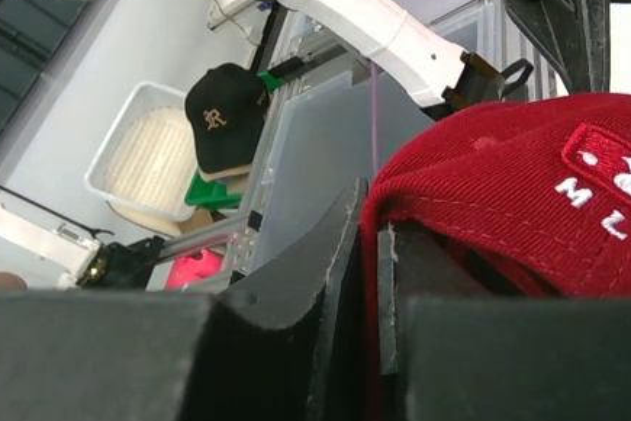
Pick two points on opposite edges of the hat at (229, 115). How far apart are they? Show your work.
Real size ≈ 23.5 cm
Opposite edges: (218, 67), (242, 166)
Size in the image = sqrt((242 - 218)^2 + (166 - 67)^2) = 102 px
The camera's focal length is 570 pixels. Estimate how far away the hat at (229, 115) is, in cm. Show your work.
Depth = focal length * real size / size in the image = 570 * 23.5 / 102 = 131.3 cm
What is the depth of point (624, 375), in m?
0.030
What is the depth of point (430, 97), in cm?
60.3
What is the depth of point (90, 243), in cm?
105.9
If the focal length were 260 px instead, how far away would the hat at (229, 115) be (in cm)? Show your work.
Depth = focal length * real size / size in the image = 260 * 23.5 / 102 = 59.9 cm
